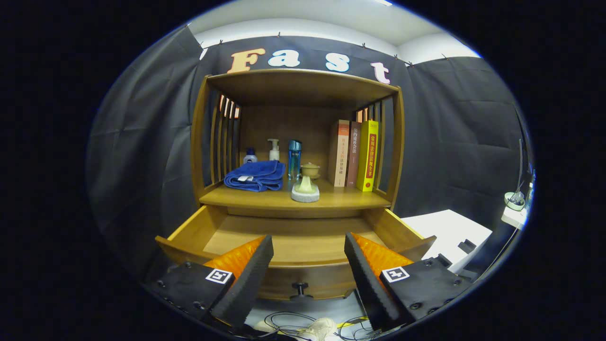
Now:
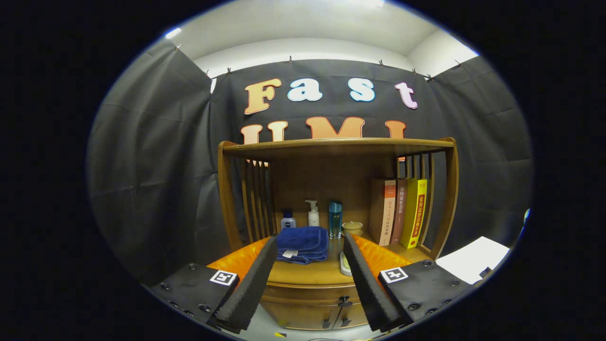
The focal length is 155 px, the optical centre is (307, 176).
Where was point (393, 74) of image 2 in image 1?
[373, 55]
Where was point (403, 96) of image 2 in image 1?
[376, 73]
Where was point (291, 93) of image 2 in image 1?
[272, 60]
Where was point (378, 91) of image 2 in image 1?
[352, 65]
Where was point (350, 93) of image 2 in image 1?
[326, 63]
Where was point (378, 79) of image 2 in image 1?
[356, 56]
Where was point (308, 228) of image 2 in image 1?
[267, 162]
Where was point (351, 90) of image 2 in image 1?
[327, 61]
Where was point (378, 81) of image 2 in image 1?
[356, 58]
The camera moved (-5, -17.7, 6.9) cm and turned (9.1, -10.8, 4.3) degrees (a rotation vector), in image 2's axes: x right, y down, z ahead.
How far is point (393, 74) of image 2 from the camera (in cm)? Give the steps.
In image 1: (373, 55)
Lens distortion: too large to triangulate
Depth ≈ 83.3 cm
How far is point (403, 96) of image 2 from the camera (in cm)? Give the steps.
In image 1: (376, 73)
Lens distortion: too large to triangulate
Depth ≈ 82.1 cm
